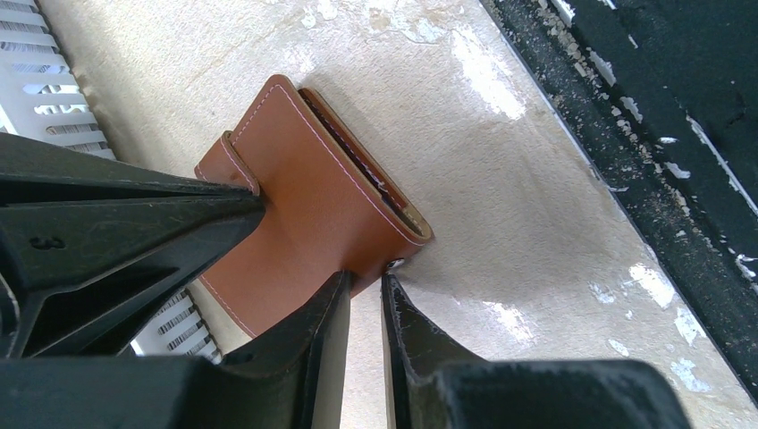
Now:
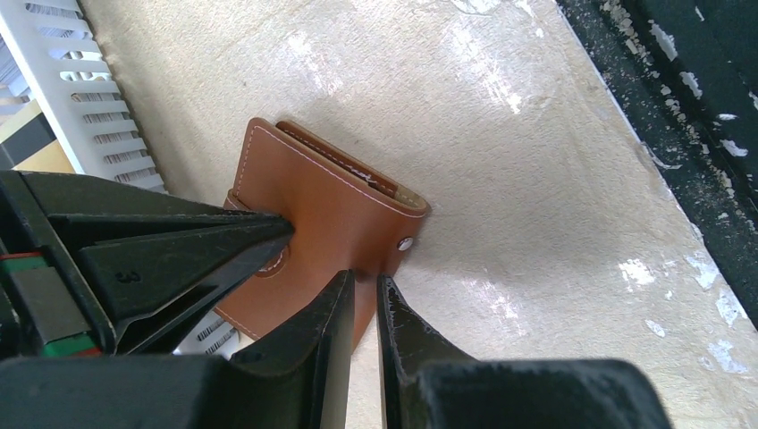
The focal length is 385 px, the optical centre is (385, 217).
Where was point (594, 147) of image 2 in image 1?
[546, 169]
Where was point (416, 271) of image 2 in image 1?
hidden
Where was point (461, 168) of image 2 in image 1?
[421, 192]
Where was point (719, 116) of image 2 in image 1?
[660, 139]
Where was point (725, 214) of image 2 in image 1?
[682, 232]
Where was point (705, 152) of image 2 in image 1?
[658, 171]
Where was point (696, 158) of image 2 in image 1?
[651, 177]
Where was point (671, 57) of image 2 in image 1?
[611, 83]
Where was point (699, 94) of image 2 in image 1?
[640, 118]
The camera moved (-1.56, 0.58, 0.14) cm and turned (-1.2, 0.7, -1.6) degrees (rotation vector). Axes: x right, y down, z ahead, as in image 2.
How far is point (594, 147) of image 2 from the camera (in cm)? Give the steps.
In image 1: (546, 169)
Lens distortion: small
With the camera's turn undone = (546, 169) rotated by (1.2, -0.7, 1.6) degrees = (542, 165)
Shift in x = 542 - 594 = -52 px
Pixels from centre = 542 - 385 = 157 px
Depth = (focal length × move right - pixels from centre × move ahead) / shift = (385 × (-1.56) - 157 × 0.14) / (-52) = (-600.6 - 21.98) / (-52) = -622.58 / (-52) = 12.0 cm
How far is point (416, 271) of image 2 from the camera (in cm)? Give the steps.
In image 1: hidden, so can't triangulate
Depth by eye ≈ 15.9 cm
